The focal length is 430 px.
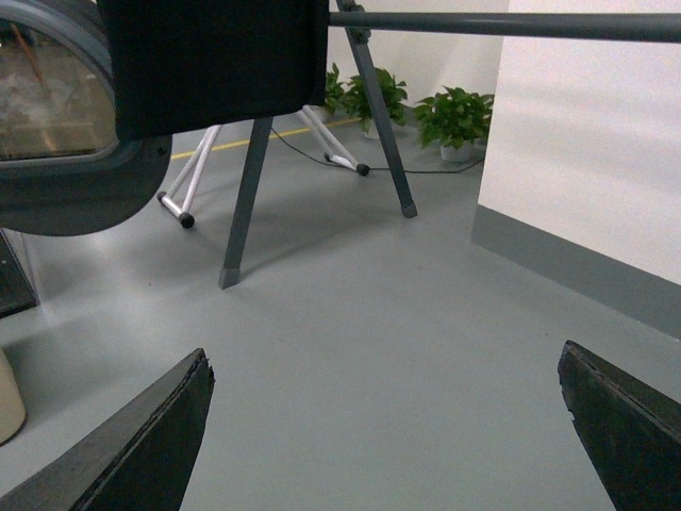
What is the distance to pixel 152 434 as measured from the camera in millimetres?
74

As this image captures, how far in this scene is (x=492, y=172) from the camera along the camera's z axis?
116.1 centimetres

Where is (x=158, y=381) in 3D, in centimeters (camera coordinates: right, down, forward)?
(-3.6, 2.4, 8.4)

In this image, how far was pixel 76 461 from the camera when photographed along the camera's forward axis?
67 mm

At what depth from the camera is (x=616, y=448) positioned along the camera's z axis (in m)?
0.08

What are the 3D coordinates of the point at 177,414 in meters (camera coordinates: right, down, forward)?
(-0.032, 0.030, 0.082)

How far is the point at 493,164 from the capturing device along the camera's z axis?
1.15 metres

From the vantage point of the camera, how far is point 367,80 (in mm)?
1157

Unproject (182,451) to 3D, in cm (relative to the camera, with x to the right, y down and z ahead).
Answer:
(-3.2, 3.9, 8.5)

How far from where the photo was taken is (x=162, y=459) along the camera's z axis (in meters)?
0.08

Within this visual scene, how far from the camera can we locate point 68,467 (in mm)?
65

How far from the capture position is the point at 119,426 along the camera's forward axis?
0.07 meters
